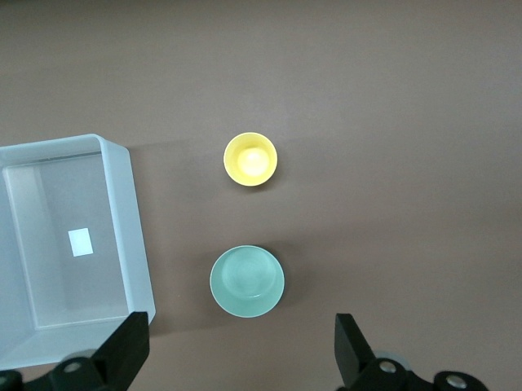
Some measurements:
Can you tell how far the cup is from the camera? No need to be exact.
About 52 cm.
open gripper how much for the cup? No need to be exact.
About 8 cm.
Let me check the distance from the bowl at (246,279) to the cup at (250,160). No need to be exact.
About 20 cm.
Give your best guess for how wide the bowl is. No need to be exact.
About 12 cm.
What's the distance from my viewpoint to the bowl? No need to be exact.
About 54 cm.
